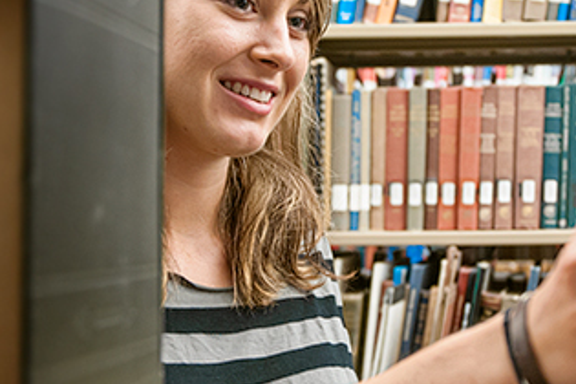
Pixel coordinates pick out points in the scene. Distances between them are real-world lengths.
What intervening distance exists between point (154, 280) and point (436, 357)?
225 millimetres

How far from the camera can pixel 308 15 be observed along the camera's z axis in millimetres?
1176

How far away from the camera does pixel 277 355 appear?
106 centimetres

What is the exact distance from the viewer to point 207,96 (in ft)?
3.51

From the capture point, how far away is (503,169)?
1495 millimetres

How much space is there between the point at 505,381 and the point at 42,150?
1.01 feet

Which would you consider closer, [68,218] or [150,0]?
[68,218]

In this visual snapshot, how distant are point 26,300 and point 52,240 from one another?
0.03m

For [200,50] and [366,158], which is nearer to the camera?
[200,50]

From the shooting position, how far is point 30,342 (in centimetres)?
28

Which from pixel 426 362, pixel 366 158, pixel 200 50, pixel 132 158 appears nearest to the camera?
pixel 132 158

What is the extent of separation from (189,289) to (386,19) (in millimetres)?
807

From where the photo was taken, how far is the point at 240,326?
1.07m

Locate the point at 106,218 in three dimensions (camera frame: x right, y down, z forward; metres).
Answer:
(-0.08, 0.01, 0.33)

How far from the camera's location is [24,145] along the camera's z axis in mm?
274

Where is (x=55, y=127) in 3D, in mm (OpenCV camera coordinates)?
(-92, -26, 290)

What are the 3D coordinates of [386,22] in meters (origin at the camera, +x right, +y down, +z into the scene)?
(0.22, -0.38, 1.54)

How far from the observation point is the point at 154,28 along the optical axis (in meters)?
0.38

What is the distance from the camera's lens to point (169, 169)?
112cm

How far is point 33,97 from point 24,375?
4.1 inches

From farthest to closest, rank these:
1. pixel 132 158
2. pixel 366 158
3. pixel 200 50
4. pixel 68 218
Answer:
1. pixel 366 158
2. pixel 200 50
3. pixel 132 158
4. pixel 68 218

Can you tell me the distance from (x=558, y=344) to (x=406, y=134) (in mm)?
1179

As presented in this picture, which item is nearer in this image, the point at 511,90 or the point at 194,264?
the point at 194,264
